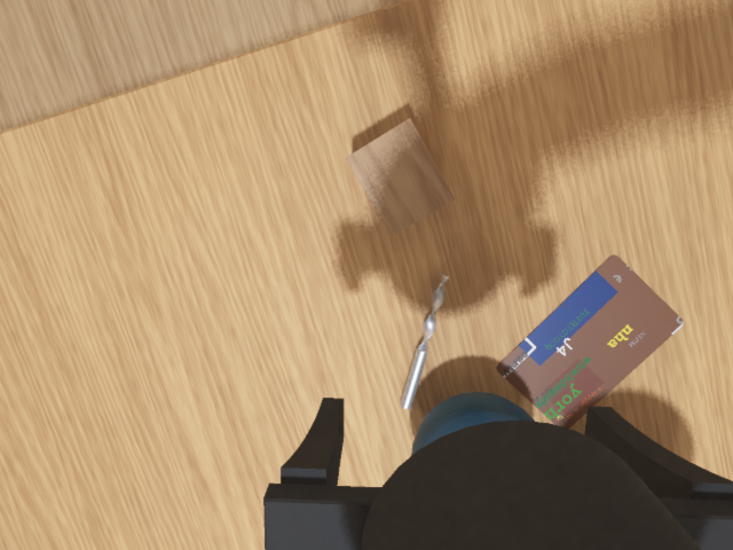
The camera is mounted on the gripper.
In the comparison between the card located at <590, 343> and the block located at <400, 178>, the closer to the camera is the block.
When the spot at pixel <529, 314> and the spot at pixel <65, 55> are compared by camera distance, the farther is the spot at pixel <65, 55>.
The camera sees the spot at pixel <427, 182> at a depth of 20.4 cm.
